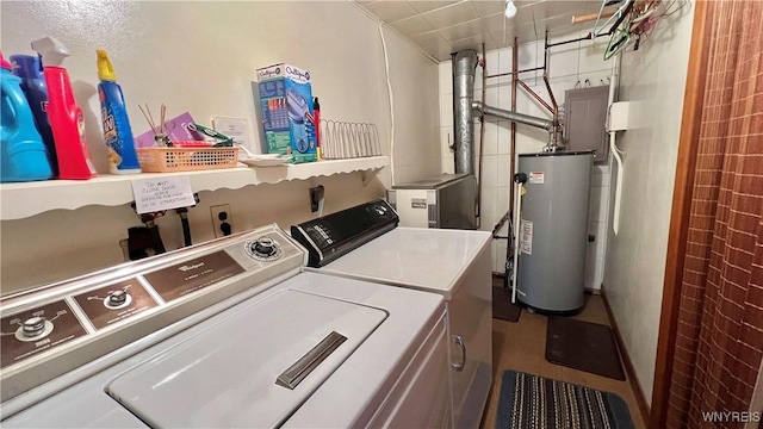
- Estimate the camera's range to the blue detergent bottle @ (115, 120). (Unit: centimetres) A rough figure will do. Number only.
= 81
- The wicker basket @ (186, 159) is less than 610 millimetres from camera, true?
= No
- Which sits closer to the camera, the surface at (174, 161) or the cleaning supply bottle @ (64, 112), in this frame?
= cleaning supply bottle @ (64, 112)
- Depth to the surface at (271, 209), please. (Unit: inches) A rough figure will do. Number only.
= 51
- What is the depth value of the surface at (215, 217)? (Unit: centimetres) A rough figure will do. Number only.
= 110
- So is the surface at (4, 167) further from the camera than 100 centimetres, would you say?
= No
